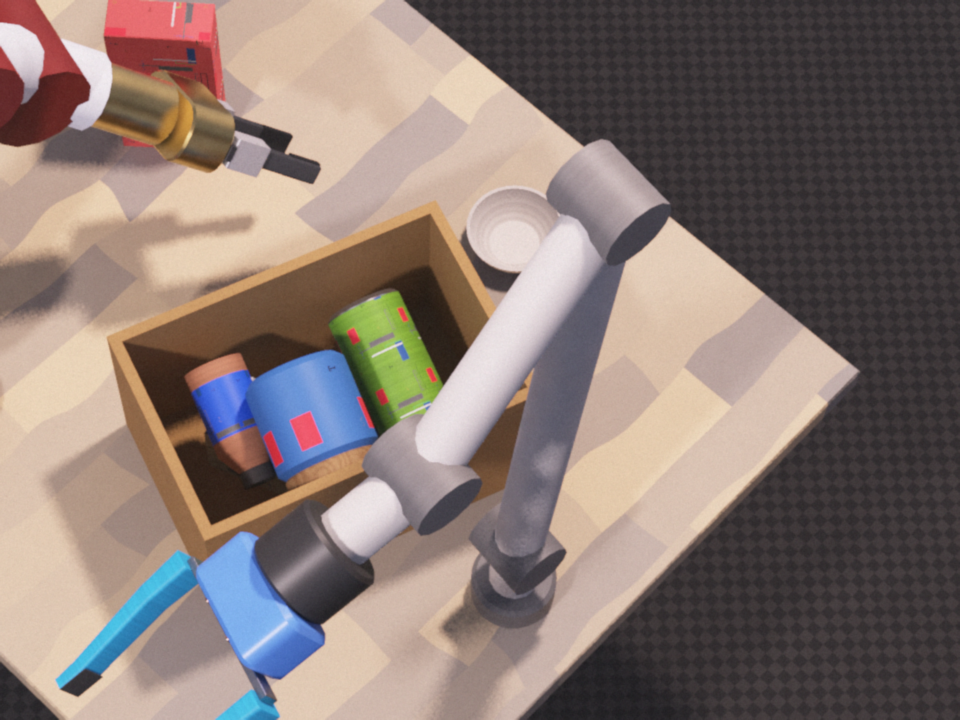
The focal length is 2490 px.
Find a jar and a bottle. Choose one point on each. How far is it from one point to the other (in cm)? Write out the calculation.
Jar: pixel (311, 417), depth ≈ 200.2 cm
Bottle: pixel (231, 418), depth ≈ 205.6 cm
Gap across the image ≈ 7.0 cm
Depth gap = 205.6 - 200.2 = 5.4 cm
Straight-line distance = √(gap across the image² + depth gap²) = √(7.0² + 5.4²) = 8.8 cm
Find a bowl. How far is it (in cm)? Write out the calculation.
Location: (509, 226)
Edge pixels: (483, 259), (531, 188)
Apparent size = √((531 - 483)² + (259 - 188)²) = 86 px
Real size ≈ 8.0 cm
Distance from the camera = focal length × real size / apparent size = 2490 × 8.0 / 86 = 231.6 cm
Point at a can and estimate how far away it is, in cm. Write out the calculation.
Location: (386, 357)
Edge pixels: (352, 375), (422, 342)
Apparent size = √((422 - 352)² + (375 - 342)²) = 77 px
Real size ≈ 6.5 cm
Distance from the camera = focal length × real size / apparent size = 2490 × 6.5 / 77 = 210.2 cm
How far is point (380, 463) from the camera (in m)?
1.64
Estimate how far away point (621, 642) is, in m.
2.87
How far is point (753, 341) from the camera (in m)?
2.24
